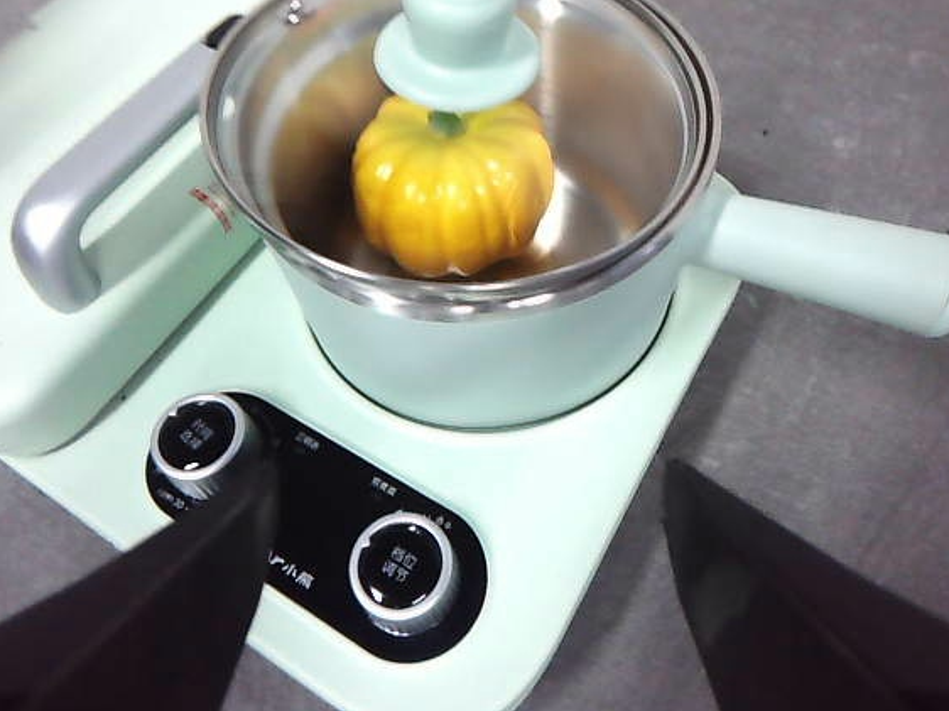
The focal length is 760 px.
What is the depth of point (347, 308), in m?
0.224
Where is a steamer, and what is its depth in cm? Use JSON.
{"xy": [470, 348], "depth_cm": 22.5}
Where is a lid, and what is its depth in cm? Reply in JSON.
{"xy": [456, 21], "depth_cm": 20.6}
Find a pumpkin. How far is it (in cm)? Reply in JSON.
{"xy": [453, 198], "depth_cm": 27.8}
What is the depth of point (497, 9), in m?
0.207
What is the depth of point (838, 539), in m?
0.300
